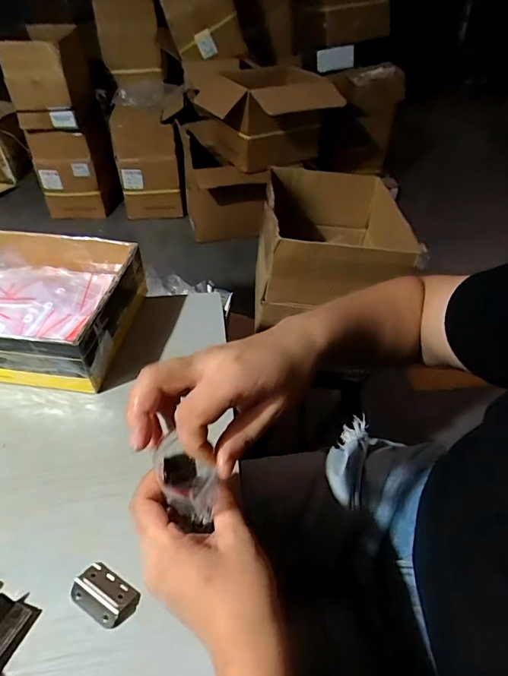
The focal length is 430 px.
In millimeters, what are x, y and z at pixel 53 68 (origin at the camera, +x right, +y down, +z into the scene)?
(-789, -1062, 1687)

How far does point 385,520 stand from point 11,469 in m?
0.392

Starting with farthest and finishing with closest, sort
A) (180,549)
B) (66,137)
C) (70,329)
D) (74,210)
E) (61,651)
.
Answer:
(74,210) > (66,137) > (70,329) > (61,651) > (180,549)

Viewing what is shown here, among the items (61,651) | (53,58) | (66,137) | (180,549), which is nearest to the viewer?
(180,549)

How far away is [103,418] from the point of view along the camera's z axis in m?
0.420

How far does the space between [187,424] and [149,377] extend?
3.7 centimetres

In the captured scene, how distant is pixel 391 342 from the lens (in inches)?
15.87

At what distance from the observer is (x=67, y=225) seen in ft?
7.210

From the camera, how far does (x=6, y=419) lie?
1.370 ft

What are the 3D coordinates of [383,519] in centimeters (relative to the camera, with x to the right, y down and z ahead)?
(14.8, 20.8, 49.0)

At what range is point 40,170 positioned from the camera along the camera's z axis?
2.051 metres

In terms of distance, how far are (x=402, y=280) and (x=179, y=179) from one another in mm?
1930

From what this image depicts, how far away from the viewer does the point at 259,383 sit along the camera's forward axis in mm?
265

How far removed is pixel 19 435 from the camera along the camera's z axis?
406 mm

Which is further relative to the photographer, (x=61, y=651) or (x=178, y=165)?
(x=178, y=165)

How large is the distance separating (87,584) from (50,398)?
7.64 inches

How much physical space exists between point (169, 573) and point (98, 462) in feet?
0.532

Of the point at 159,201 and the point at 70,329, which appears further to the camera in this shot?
the point at 159,201

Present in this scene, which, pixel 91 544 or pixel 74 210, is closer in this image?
pixel 91 544

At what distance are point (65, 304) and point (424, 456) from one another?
0.482 metres

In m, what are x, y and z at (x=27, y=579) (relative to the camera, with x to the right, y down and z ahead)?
(-0.167, 0.179, 0.317)

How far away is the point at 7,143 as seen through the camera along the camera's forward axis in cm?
235.7

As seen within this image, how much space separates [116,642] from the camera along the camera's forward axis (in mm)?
290
